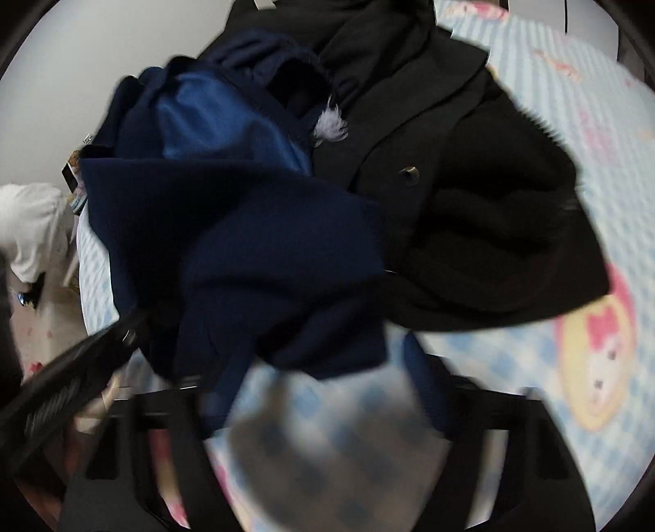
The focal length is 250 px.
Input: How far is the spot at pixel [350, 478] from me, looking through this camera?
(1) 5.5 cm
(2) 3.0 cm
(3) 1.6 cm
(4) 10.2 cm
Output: 4
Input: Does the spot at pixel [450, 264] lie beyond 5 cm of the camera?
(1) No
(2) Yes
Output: 2
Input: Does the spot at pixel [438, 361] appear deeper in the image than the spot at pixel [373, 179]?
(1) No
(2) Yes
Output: 1
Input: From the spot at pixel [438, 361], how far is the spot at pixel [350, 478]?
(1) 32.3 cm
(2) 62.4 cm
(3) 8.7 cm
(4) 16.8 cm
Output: 3
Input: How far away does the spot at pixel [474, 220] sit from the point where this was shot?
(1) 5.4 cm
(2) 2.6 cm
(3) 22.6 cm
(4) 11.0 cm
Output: 4
